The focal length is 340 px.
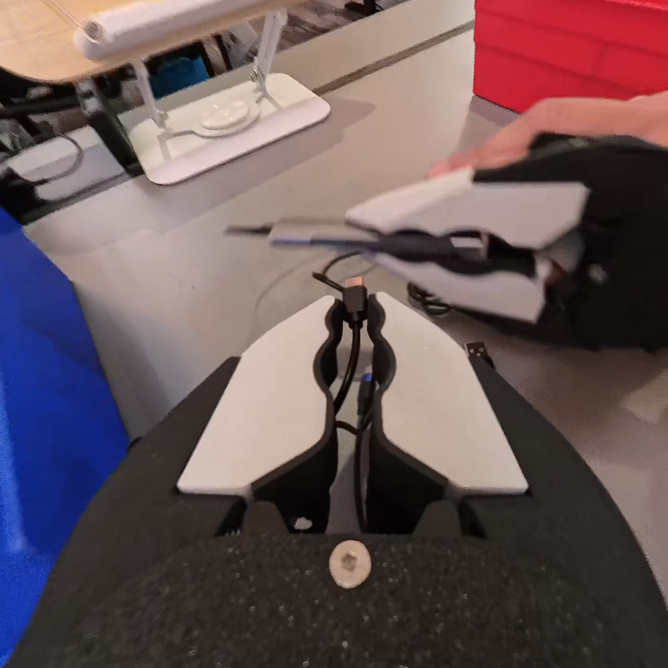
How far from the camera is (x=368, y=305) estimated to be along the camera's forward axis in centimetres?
12.5

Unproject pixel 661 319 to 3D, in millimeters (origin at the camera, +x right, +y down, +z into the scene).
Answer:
(134, -6, 130)

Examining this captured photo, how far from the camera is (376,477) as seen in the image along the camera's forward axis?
0.075 meters

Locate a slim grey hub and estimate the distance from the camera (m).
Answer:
(301, 231), 0.174 m

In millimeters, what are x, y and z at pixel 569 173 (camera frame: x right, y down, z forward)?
(83, -57, 114)

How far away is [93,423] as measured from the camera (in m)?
0.189

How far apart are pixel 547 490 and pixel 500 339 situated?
0.568 ft

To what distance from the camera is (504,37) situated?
0.309m

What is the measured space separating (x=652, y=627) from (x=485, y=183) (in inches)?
5.11

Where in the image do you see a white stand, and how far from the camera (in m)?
[230,129], 0.408 m

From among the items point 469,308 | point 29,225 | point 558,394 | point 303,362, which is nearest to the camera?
point 303,362

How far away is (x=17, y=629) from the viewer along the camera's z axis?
0.597 ft

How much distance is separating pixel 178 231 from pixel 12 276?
148 mm

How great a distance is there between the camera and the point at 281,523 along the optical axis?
5.8 cm

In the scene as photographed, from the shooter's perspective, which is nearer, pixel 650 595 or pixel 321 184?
pixel 650 595

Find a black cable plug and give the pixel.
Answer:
[353,303]

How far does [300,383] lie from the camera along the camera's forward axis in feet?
0.284

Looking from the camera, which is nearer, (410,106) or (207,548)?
(207,548)

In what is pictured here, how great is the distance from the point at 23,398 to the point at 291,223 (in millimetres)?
134

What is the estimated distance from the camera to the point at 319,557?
1.99 inches

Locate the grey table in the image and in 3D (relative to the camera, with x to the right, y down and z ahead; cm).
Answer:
(194, 271), at (-11.7, -5.4, 30.0)
